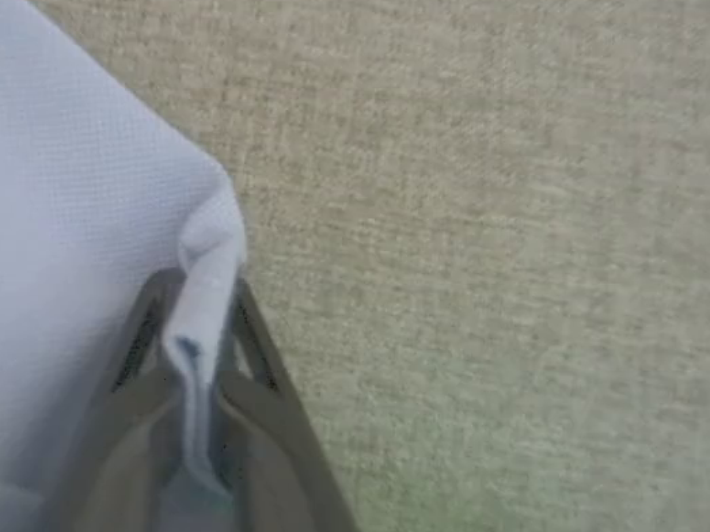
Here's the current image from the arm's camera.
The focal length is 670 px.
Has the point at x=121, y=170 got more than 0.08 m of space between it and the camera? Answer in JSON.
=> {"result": true}
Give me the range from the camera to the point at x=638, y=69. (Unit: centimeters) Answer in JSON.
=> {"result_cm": 13.4}
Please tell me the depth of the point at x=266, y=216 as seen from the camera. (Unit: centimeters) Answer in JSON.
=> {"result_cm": 11.5}
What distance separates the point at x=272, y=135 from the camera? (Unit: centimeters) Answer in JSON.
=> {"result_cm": 11.7}
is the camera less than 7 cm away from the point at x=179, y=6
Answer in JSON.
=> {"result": false}
